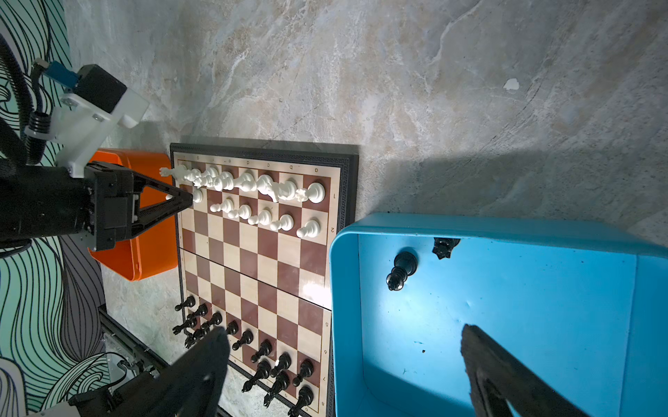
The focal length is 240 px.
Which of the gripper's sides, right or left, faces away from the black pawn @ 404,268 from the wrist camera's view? Left.
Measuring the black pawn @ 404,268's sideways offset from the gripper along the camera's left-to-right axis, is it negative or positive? Positive.
